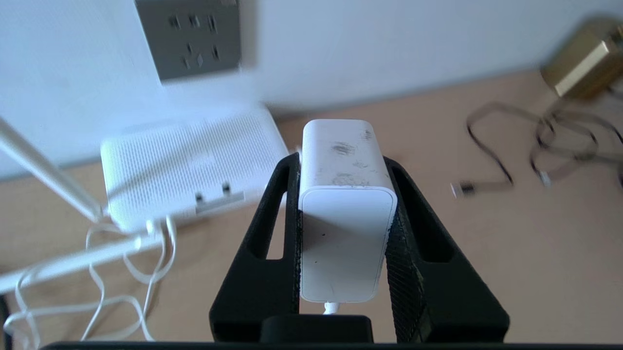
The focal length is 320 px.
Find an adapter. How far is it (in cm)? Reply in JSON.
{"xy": [347, 214], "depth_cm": 10.4}
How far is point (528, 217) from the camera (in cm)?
46.6
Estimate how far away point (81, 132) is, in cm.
38.3
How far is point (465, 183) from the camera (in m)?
0.475
